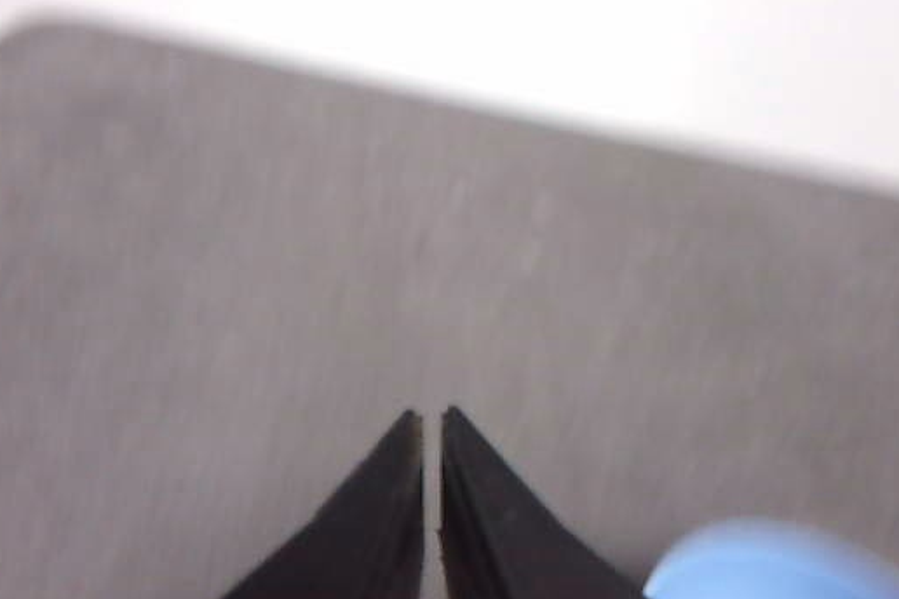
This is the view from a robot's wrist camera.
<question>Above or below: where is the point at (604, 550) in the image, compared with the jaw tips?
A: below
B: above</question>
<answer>A</answer>
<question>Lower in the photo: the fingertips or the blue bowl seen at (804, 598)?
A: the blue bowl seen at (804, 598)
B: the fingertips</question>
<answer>A</answer>
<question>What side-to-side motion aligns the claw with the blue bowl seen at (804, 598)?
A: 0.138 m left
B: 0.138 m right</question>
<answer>B</answer>
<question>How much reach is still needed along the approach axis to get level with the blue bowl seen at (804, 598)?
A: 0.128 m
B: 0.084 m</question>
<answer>A</answer>
